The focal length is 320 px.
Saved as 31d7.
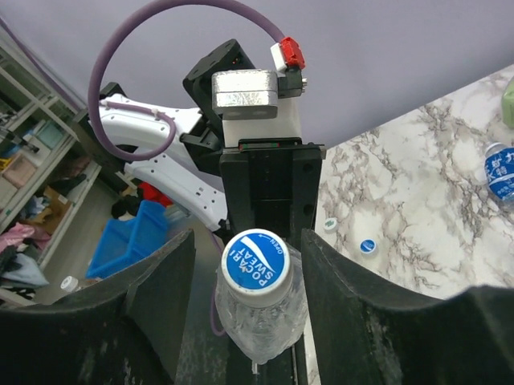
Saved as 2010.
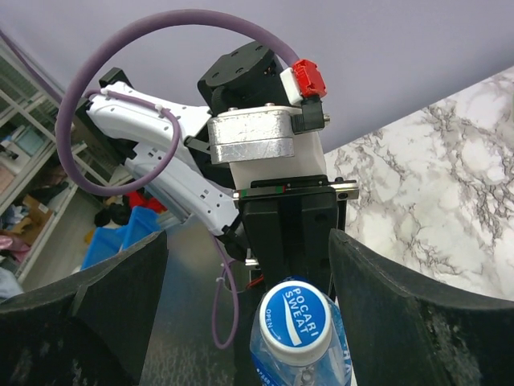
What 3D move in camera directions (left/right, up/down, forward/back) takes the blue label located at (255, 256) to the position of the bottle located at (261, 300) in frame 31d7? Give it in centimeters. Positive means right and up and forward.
+0.2, -1.9, +0.3
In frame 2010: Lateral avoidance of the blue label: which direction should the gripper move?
left
